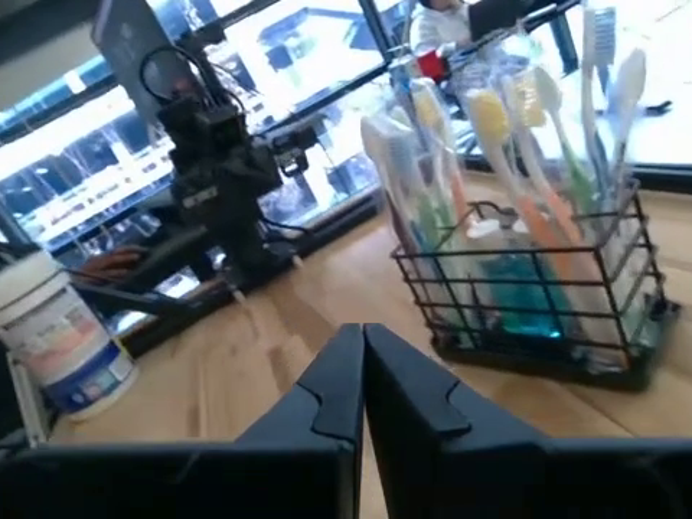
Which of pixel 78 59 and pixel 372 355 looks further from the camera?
pixel 78 59

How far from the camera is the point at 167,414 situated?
513 millimetres

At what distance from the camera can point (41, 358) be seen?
54.9cm

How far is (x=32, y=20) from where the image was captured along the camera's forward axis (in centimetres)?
299.3

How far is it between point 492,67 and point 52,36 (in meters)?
3.75

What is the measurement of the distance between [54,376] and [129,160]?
319.3 cm

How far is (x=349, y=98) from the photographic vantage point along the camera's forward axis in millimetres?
3861

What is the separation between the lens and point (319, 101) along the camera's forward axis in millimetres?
3783

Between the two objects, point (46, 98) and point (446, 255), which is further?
point (46, 98)

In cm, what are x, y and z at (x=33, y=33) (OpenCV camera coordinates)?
(-209.9, -151.8, 301.2)

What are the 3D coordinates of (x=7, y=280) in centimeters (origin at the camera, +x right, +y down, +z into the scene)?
(-39.9, 2.5, 52.9)

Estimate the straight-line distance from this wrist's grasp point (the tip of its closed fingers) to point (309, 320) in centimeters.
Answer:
45.1

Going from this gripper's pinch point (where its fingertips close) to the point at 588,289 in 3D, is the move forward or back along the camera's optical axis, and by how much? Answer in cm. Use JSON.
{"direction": "forward", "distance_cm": 15.5}

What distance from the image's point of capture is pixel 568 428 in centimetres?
27.9

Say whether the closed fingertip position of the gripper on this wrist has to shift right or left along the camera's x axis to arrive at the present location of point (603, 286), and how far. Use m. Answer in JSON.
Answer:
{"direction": "right", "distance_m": 0.134}

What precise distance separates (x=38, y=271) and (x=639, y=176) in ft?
2.22

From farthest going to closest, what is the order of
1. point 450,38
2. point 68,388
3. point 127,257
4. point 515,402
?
point 450,38
point 127,257
point 68,388
point 515,402

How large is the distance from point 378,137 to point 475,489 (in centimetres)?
28.8

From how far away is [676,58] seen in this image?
3325 mm

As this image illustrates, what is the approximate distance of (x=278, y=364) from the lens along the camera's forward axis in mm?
498

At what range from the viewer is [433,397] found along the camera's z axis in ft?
0.23

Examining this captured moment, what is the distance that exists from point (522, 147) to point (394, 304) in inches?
10.69

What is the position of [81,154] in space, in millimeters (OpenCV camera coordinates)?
(-1905, -753, 3258)

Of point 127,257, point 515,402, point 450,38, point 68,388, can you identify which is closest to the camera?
point 515,402

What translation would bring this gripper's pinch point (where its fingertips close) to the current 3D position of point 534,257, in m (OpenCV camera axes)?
(0.105, -0.020, 0.169)

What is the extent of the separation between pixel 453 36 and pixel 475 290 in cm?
308.5
